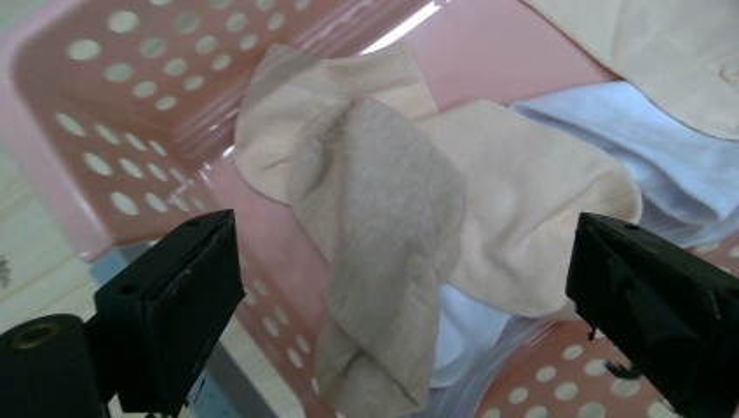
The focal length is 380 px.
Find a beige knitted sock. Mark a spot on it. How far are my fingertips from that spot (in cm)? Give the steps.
Where the fingertips would meet: at (401, 234), depth ~ 11.4 cm
Beige knitted sock: at (542, 178), depth ~ 15.9 cm
Forward = object depth - fingertip depth = 15.9 - 11.4 = 4.5 cm
Right of the fingertips ~ 6.3 cm
Down from the fingertips ~ -2.0 cm
Straight-line distance = sqrt(forward**2 + right**2 + down**2) = sqrt(4.5**2 + 6.3**2 + (-2.0)**2) = 8.0 cm
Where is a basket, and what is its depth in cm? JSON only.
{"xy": [126, 72], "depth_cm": 13.5}
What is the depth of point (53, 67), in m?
0.11
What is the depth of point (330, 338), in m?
0.14
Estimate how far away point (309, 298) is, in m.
0.18
